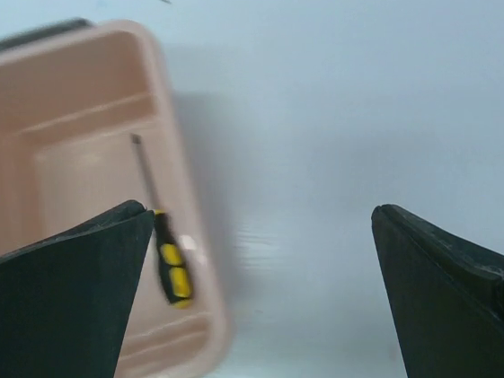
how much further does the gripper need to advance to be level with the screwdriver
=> That'd be 9.3cm.
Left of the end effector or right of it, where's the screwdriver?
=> Looks like left.
